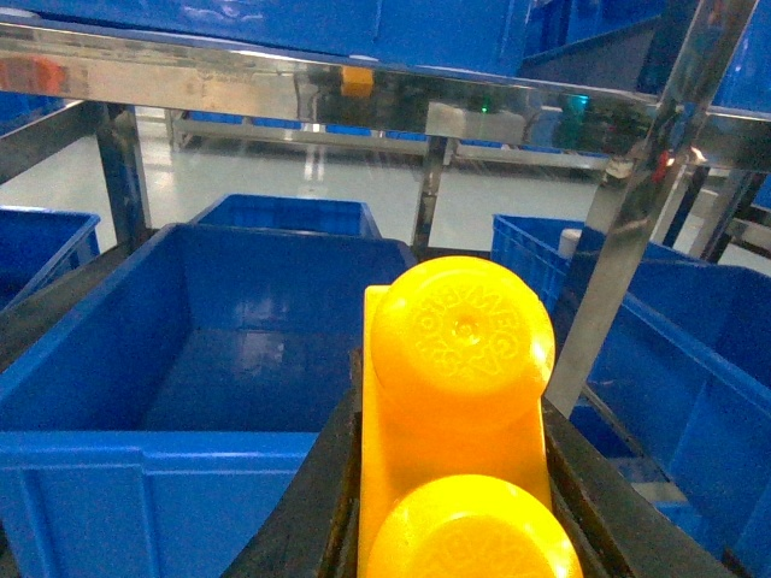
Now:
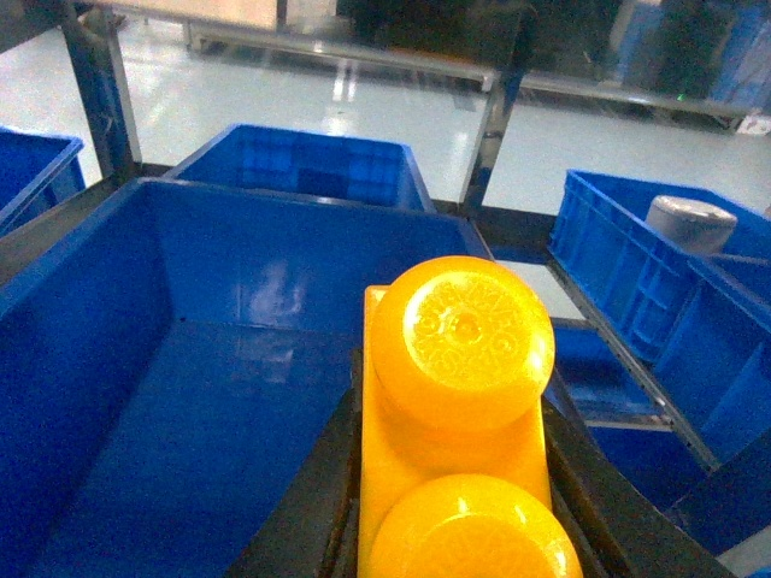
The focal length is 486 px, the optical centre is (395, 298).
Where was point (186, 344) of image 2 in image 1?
[203, 346]
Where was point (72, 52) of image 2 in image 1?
[102, 149]
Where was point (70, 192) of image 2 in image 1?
[88, 257]
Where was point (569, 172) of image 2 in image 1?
[495, 216]
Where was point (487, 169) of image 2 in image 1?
[428, 222]
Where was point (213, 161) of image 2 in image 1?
[214, 221]
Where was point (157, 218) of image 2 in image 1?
[182, 253]
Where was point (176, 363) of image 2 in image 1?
[198, 357]
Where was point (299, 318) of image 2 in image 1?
[287, 325]
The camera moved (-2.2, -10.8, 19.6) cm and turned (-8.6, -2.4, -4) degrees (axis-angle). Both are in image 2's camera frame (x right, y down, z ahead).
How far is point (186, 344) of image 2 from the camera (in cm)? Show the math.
Same point in image 1: (203, 346)
Lens distortion: small
Corrected for the turn = (203, 346) rotated by (8.6, 2.4, 4) degrees = (226, 260)
Disparity in y = 260 - 344 = -84 px
Pixels from centre = 260 - 298 = -38 px
Depth = (focal length · move down - pixels from centre · move ahead) / disparity = (486 · (-10.8) - (-38) · 19.6) / (-84) = (-5248.8 - (-744.8)) / (-84) = -4504 / (-84) = 53.6 cm
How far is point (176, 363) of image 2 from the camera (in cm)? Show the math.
Same point in image 1: (198, 357)
Lens distortion: small
Corrected for the turn = (198, 357) rotated by (8.6, 2.4, 4) degrees = (221, 271)
Disparity in y = 271 - 363 = -92 px
Pixels from centre = 271 - 298 = -27 px
Depth = (focal length · move down - pixels from centre · move ahead) / disparity = (486 · (-10.8) - (-27) · 19.6) / (-92) = (-5248.8 - (-529.2)) / (-92) = -4719.6 / (-92) = 51.3 cm
